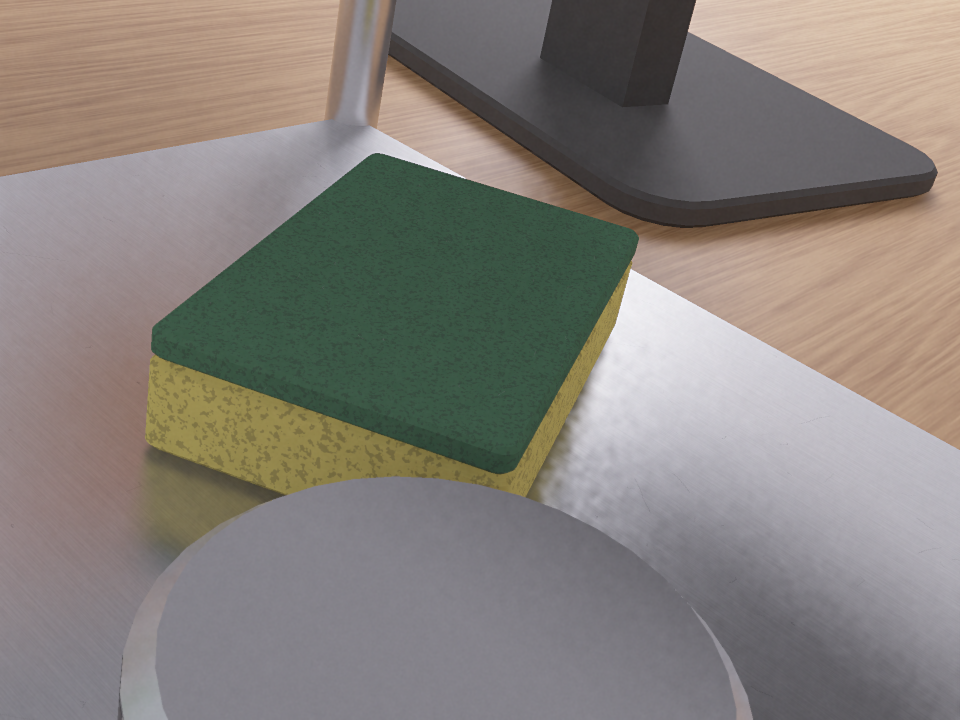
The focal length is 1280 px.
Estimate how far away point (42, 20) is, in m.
0.496
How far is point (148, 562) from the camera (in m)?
0.225
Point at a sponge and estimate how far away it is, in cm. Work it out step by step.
Position in the image: (392, 336)
Edge pixels: (205, 285), (576, 397)
Span in the image = sqrt((576 - 205)^2 + (397 - 285)^2) = 388 px
Real span: about 8.3 cm
Depth = focal length * real span / span in the image = 1280 * 8.3 / 388 = 27.4 cm
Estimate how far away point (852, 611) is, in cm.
25.0
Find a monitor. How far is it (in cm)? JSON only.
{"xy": [644, 124], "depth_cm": 49.2}
